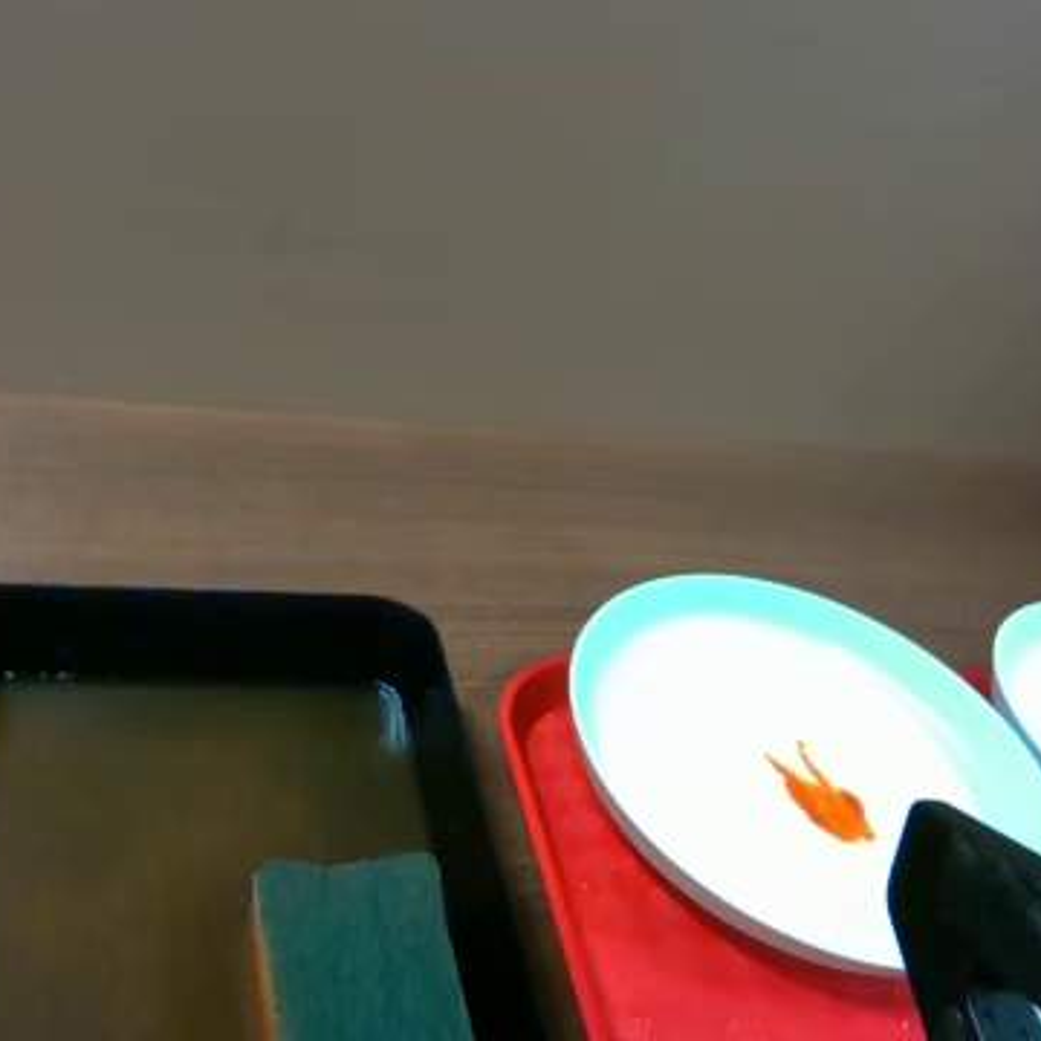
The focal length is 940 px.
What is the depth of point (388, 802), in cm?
32.5
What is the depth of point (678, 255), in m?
0.595
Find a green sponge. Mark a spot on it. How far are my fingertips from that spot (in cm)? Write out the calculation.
Where the fingertips would meet: at (417, 855), depth ≈ 9.5 cm
Green sponge: at (351, 941), depth ≈ 24.7 cm
Ahead = object depth - fingertip depth = 24.7 - 9.5 = 15.2 cm
Right of the fingertips ≈ -1.9 cm
Down from the fingertips ≈ 7.7 cm
Straight-line distance = sqrt(ahead^2 + right^2 + down^2) = sqrt(15.2^2 + (-1.9)^2 + 7.7^2) = 17.1 cm
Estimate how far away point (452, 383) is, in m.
0.611
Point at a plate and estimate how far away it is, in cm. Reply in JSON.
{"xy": [756, 692], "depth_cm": 38.6}
